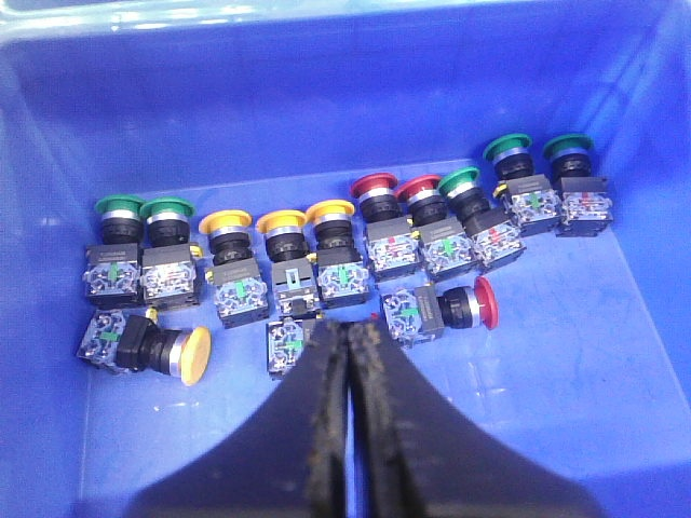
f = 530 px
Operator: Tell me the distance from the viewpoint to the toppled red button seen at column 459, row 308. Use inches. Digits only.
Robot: 14.4
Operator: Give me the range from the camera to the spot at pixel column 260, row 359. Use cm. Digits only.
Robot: 37.0
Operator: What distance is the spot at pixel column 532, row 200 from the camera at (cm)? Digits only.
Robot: 40.0
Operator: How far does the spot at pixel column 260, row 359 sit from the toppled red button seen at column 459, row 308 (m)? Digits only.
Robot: 0.142
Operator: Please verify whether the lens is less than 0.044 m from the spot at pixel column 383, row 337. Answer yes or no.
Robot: no
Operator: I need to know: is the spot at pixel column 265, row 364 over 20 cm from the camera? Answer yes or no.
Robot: yes
